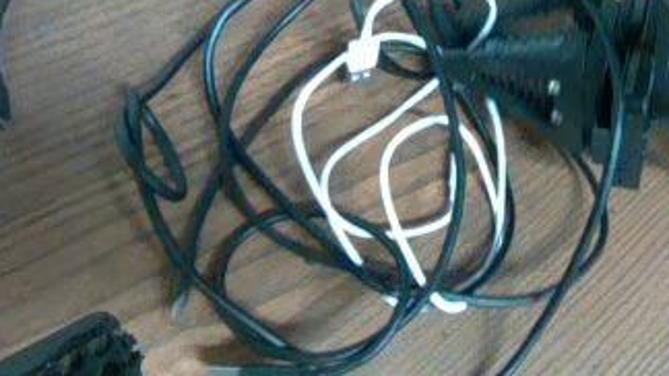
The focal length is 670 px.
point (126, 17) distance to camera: 333 millimeters
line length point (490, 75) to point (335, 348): 142 millimeters
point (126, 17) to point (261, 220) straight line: 118 millimeters
